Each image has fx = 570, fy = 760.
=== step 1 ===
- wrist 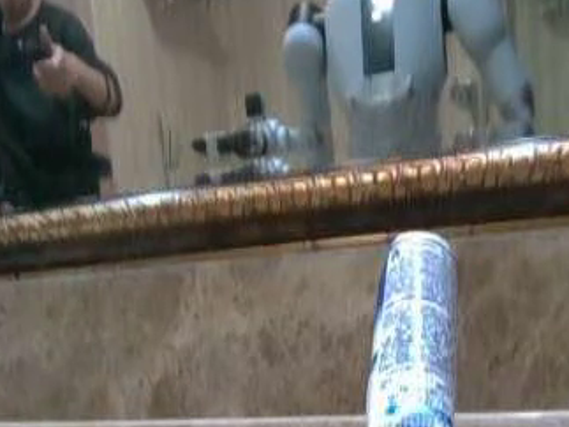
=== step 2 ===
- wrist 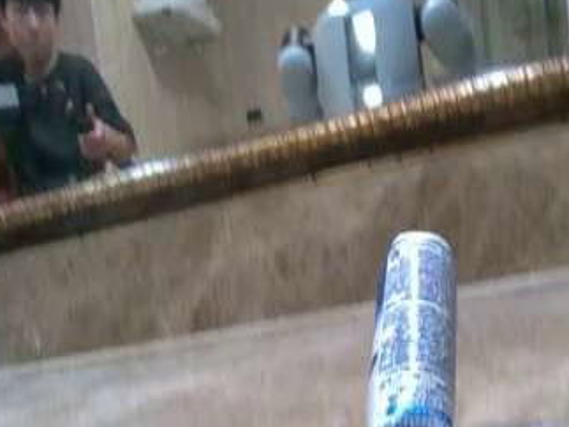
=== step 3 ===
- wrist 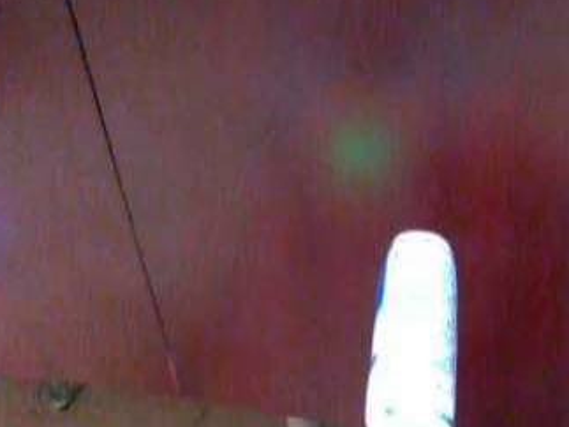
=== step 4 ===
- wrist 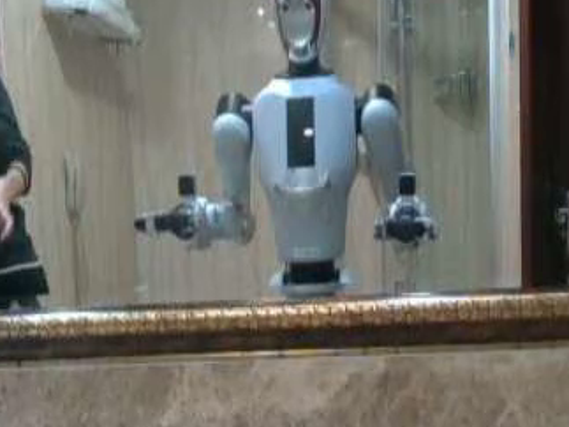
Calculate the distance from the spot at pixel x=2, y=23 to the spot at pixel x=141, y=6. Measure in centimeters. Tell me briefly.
Close to 100.2 centimeters.
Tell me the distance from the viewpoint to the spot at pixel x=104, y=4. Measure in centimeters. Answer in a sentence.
It's roughly 277.8 centimeters from the lens.
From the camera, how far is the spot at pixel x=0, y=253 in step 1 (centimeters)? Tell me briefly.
Close to 67.7 centimeters.
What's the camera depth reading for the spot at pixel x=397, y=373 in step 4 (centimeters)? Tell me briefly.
Maybe 70.5 centimeters.
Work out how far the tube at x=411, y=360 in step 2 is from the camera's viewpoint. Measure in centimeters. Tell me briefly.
Looks like 21.7 centimeters.
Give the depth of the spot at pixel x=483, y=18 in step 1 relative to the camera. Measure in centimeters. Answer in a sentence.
The camera is 126.2 centimeters from the spot at pixel x=483, y=18 in step 1.
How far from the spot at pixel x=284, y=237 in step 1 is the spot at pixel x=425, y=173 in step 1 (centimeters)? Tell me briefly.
Somewhere around 14.6 centimeters.
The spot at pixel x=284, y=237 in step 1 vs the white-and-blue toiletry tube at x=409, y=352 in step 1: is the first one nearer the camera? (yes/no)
no
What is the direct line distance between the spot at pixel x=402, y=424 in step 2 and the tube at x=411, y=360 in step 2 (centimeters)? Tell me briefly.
2.4 centimeters
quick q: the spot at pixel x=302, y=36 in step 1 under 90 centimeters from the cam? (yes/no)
no
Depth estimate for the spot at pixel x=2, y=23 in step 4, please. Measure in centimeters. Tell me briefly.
Roughly 242.3 centimeters from the viewpoint.
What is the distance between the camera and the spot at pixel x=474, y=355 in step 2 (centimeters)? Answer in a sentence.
The camera is 43.8 centimeters from the spot at pixel x=474, y=355 in step 2.
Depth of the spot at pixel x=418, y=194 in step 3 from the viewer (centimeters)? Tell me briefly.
47.2 centimeters or so.
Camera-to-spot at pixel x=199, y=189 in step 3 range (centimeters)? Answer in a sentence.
It's 55.7 centimeters away.
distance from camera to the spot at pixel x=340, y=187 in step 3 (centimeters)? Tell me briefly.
49.9 centimeters or so.
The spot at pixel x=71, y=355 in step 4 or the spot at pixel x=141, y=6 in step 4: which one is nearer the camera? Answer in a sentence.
The closer one is the spot at pixel x=71, y=355 in step 4.
